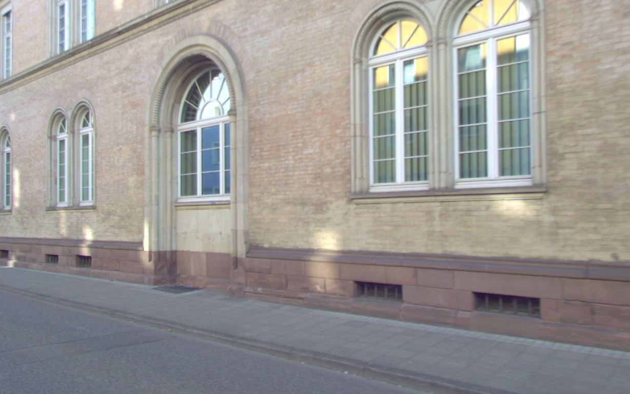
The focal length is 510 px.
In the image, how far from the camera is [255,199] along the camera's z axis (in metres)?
9.32

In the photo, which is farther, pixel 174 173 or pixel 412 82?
pixel 174 173

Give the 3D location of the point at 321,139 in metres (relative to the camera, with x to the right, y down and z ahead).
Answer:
(0.11, -0.91, 8.37)

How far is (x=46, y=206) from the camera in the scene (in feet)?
47.8

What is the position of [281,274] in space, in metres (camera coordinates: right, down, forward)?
(-0.57, 1.30, 8.75)

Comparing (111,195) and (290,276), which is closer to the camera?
(290,276)

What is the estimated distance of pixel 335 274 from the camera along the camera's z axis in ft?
26.4

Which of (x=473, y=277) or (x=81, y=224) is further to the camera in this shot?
(x=81, y=224)

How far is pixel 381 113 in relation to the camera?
27.7 ft

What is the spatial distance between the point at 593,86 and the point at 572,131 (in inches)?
20.5

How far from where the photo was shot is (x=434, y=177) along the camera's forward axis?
282 inches

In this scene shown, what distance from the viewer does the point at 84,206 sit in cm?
1318

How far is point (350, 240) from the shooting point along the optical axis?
26.3 feet

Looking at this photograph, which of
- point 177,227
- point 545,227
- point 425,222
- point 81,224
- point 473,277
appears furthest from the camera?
point 81,224

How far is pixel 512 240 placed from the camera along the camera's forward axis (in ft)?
21.4

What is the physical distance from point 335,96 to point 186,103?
4.82 metres

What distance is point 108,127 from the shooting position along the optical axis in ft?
41.3

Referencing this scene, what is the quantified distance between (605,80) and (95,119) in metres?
11.3

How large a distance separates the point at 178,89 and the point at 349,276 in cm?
602

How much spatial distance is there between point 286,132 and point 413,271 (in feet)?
10.6

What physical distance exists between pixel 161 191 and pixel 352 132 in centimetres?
522

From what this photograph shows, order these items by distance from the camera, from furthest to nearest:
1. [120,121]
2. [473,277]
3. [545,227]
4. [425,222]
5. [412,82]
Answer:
[120,121], [412,82], [425,222], [473,277], [545,227]

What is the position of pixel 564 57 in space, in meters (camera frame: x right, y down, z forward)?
(2.94, -1.60, 6.22)
